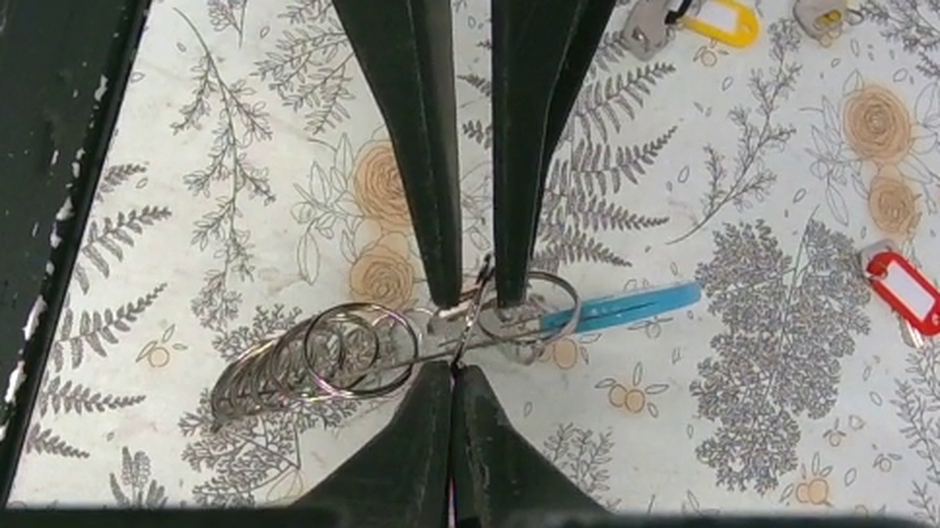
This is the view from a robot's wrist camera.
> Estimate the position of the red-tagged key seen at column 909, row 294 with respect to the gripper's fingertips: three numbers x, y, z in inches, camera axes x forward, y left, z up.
(8.1, -8.4, 0.6)
